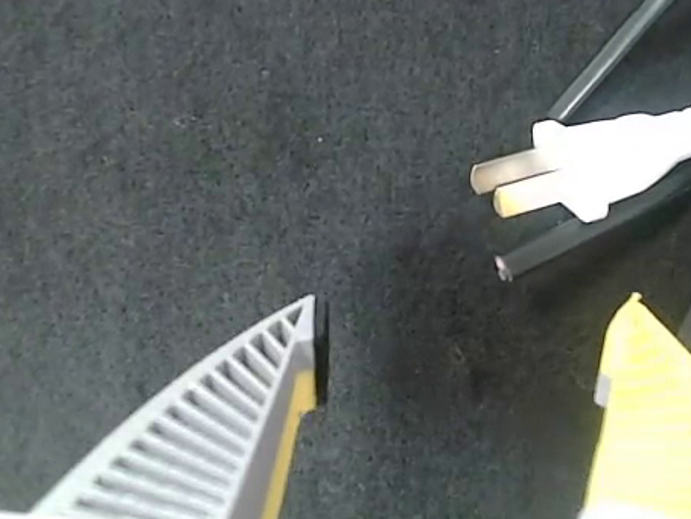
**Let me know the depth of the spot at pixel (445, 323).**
14.5 cm.

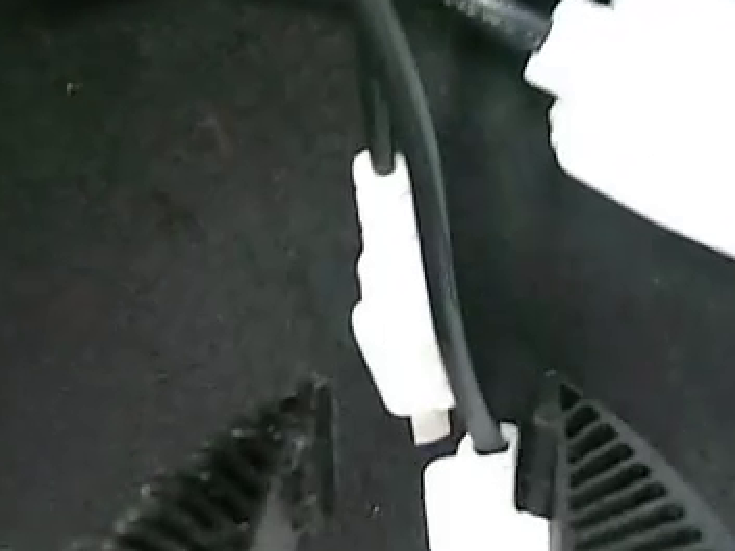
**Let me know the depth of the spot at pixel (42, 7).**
14.2 cm.

